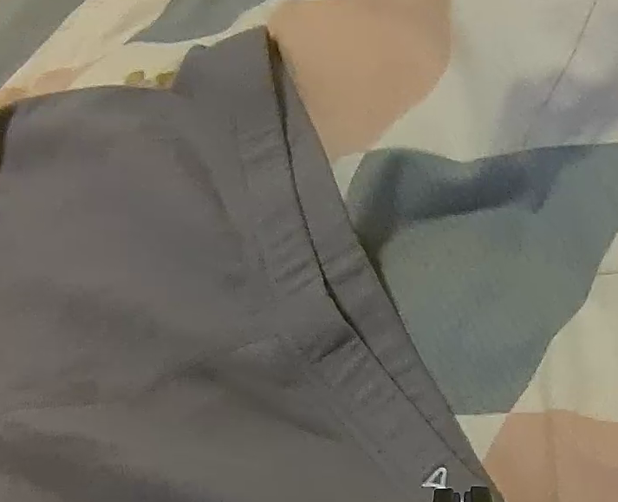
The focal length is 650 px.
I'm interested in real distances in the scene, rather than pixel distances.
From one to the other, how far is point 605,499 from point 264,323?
0.149 meters

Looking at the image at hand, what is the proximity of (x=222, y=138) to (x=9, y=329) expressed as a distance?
15.0cm

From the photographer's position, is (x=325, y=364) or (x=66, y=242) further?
(x=66, y=242)

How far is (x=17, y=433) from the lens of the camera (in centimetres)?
27.6

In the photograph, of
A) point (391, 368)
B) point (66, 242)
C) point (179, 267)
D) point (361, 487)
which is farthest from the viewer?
point (66, 242)

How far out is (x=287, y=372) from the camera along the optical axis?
25.7 centimetres

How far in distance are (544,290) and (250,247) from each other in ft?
0.413

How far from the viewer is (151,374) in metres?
0.272

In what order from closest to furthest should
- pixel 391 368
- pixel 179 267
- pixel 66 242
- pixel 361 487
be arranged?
pixel 361 487 → pixel 391 368 → pixel 179 267 → pixel 66 242

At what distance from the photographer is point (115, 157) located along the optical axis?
344mm

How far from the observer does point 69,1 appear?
48.7 cm

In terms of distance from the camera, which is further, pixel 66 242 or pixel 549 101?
pixel 66 242

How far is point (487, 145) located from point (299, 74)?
117mm

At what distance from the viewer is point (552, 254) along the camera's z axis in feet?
0.820

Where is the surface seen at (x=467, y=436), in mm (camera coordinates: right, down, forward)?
(59, 69, 230)

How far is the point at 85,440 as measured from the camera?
262 millimetres

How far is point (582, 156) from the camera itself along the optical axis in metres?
0.257

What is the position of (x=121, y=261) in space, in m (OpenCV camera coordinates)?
(-0.092, 0.003, 0.308)

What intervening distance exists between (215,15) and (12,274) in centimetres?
19.6

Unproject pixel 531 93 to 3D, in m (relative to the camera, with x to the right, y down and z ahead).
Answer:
(0.088, -0.067, 0.252)

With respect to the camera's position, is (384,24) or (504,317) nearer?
(504,317)

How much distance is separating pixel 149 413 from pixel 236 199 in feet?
0.336

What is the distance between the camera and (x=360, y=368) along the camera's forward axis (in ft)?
0.827
